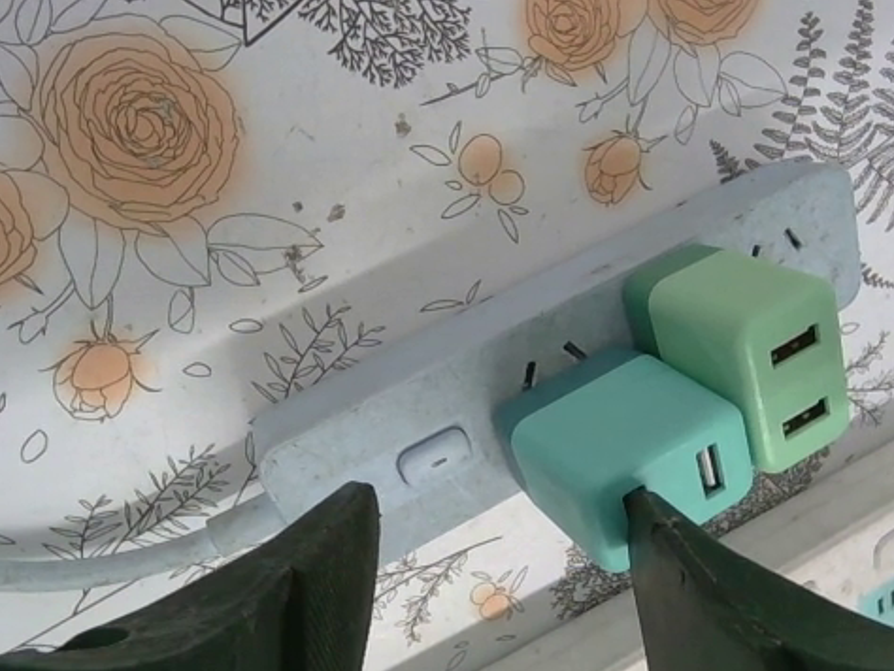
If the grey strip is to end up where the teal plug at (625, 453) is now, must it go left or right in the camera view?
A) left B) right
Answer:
B
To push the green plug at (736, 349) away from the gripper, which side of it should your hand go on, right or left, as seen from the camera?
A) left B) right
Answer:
A
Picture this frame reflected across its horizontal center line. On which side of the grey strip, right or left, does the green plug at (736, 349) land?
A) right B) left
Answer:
A
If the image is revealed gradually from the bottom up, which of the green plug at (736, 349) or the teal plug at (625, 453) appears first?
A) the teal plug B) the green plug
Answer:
A
